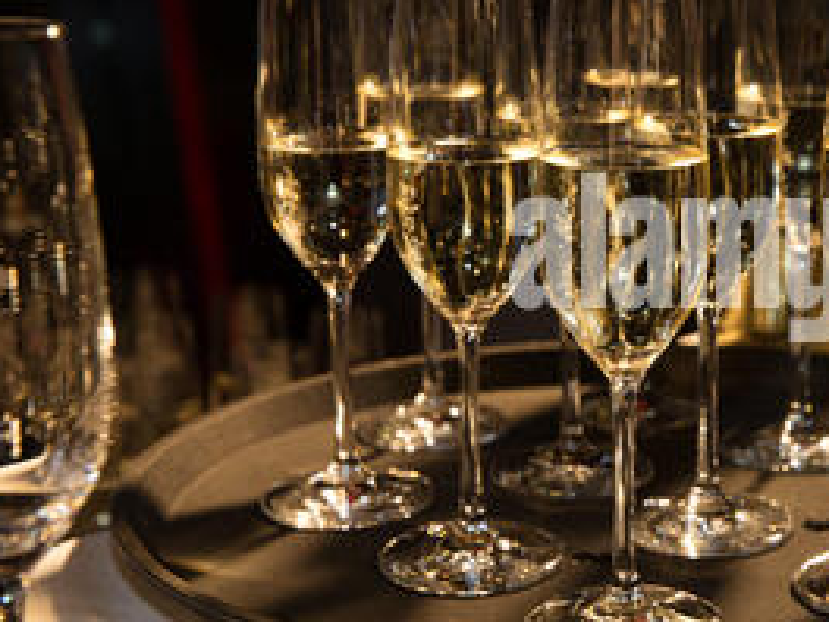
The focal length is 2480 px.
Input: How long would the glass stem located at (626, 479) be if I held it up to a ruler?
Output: 71 millimeters
